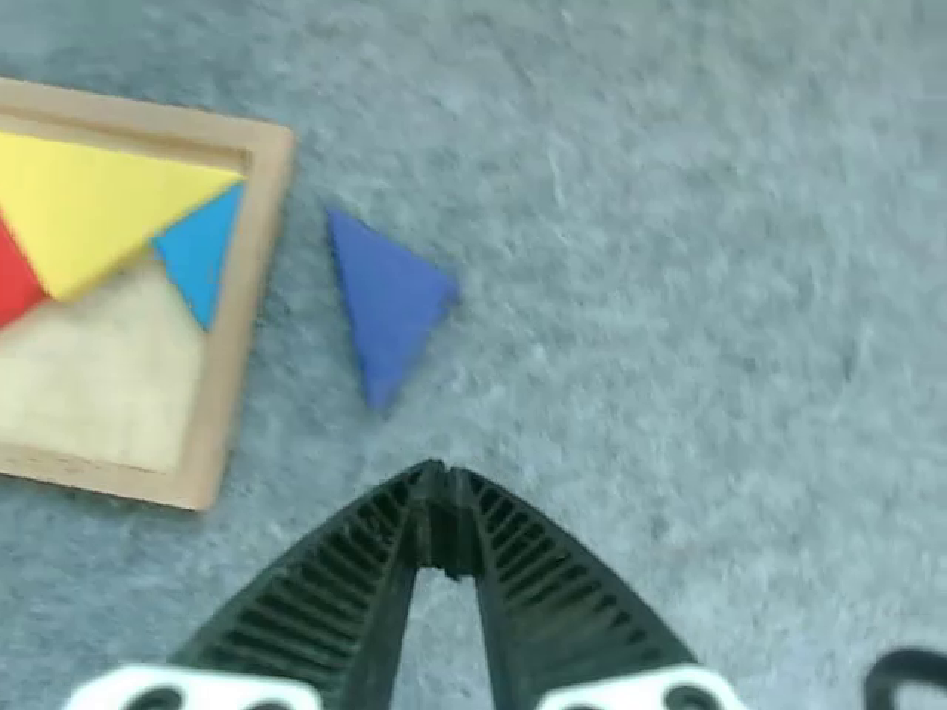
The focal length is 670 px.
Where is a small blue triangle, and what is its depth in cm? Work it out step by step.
Position in the image: (400, 295)
Edges: (348, 311), (457, 288)
Size in pixels = √((457 - 348)² + (311 - 288)²) = 111 px
True size ≈ 3.4 cm
Distance = focal length · true size / size in pixels = 670 · 3.4 / 111 = 20.5 cm
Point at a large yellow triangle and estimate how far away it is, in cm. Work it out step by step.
Position in the image: (83, 207)
Edges: (101, 279), (121, 152)
Size in pixels = √((121 - 101)² + (279 - 152)²) = 129 px
True size ≈ 4.0 cm
Distance = focal length · true size / size in pixels = 670 · 4.0 / 129 = 20.8 cm
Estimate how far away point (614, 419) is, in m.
0.20
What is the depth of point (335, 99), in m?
0.22
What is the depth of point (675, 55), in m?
0.22
